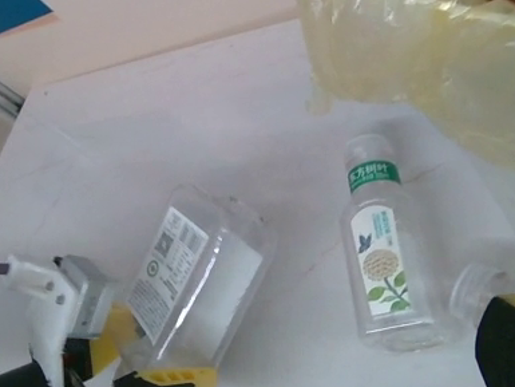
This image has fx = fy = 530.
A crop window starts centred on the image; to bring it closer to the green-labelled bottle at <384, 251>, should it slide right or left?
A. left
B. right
B
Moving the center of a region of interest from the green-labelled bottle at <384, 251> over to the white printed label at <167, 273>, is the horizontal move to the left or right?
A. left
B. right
A
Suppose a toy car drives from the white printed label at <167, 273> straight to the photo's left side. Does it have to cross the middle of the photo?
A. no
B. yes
A
